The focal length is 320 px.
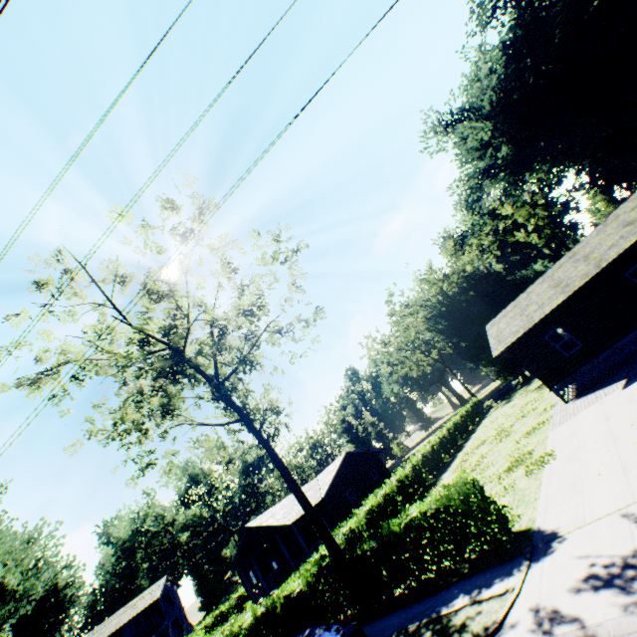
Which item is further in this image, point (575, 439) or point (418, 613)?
point (575, 439)

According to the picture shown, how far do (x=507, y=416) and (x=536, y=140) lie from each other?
3143cm

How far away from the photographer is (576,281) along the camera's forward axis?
18.1 m

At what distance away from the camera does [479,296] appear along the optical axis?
45.4m

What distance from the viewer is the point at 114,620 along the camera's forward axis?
4491 cm

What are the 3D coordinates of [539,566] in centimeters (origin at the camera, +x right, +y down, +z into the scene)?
(529, 593, 761)

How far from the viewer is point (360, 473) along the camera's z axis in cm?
3459

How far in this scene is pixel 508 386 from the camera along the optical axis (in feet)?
144

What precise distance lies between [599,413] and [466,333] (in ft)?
99.2

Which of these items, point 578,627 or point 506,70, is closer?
point 578,627

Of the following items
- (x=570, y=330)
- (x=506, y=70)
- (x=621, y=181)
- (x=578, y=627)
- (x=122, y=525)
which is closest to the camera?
(x=578, y=627)

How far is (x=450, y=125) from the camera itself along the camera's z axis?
40.9 m

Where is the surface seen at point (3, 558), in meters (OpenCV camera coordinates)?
(-22.41, 17.10, 22.66)

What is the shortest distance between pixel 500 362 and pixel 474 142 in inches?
1158

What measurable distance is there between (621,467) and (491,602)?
17.4 ft

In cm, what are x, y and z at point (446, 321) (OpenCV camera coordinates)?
(1846, 50, 4597)

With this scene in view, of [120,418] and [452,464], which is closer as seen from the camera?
[120,418]

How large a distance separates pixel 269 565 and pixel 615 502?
38.3 m

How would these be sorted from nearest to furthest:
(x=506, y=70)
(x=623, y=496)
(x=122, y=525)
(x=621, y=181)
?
(x=623, y=496), (x=506, y=70), (x=621, y=181), (x=122, y=525)

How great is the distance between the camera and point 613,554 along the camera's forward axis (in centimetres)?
633

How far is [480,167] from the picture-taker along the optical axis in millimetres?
45188

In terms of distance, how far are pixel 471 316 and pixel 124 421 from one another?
43.0 meters

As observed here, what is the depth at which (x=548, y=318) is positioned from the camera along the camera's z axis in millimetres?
19328
